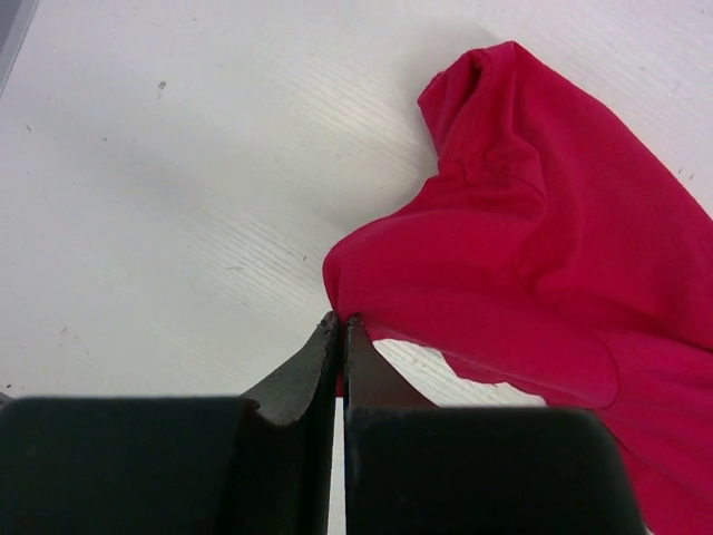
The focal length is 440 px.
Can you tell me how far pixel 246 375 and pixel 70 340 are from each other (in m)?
0.117

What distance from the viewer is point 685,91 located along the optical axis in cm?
24.3

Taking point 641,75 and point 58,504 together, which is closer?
point 58,504

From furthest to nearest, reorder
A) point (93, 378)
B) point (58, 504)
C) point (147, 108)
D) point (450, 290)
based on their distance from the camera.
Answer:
1. point (93, 378)
2. point (147, 108)
3. point (450, 290)
4. point (58, 504)

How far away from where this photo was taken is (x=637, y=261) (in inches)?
9.70

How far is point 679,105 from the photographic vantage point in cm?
24.5

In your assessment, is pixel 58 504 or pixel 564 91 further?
pixel 564 91

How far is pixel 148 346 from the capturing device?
0.916 ft

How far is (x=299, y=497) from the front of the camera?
6.0cm

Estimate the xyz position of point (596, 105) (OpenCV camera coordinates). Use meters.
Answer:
(0.127, -0.090, 0.234)

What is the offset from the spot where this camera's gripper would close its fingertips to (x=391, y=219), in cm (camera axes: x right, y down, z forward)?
(2.2, -5.0, 7.0)

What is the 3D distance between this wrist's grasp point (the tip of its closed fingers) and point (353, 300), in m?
0.033

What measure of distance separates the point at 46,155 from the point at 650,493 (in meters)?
0.420

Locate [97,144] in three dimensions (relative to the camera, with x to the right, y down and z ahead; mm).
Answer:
(-159, -76, 257)

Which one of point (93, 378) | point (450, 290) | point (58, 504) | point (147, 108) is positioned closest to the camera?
point (58, 504)

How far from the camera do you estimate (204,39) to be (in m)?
0.246

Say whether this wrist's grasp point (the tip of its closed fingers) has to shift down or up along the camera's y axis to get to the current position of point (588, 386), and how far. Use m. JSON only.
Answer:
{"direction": "down", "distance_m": 0.041}

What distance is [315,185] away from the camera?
0.848 feet

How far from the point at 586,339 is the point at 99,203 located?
30.0 centimetres

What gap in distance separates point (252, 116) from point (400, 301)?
0.142 meters

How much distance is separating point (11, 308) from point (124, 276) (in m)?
0.079

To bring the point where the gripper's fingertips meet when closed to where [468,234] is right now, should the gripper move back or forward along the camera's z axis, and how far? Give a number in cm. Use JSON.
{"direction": "forward", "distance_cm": 7.7}

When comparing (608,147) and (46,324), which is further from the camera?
(46,324)

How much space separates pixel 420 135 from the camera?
25.2cm

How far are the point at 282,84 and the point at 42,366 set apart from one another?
24.0 centimetres

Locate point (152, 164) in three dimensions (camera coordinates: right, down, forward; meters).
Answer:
(-0.127, -0.064, 0.259)

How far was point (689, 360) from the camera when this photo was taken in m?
0.248
